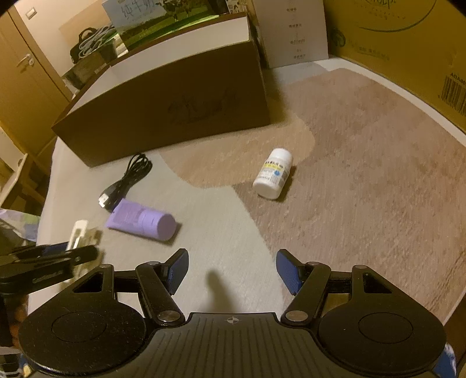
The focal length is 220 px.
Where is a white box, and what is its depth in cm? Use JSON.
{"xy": [294, 32], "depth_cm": 29.4}
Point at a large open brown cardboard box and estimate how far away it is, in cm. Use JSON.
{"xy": [175, 108], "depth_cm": 24.6}
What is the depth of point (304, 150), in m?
0.234
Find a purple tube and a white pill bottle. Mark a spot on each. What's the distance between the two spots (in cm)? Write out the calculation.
Purple tube: at (143, 219), depth ≈ 20.9 cm
White pill bottle: at (272, 173), depth ≈ 19.8 cm
Offset across the image ≈ 13.6 cm
Depth offset = 20.9 - 19.8 = 1.1 cm
Distance = √(offset across the image² + depth offset²) = √(13.6² + 1.1²) = 13.6 cm
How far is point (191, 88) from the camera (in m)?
0.222
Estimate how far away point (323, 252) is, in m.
0.171
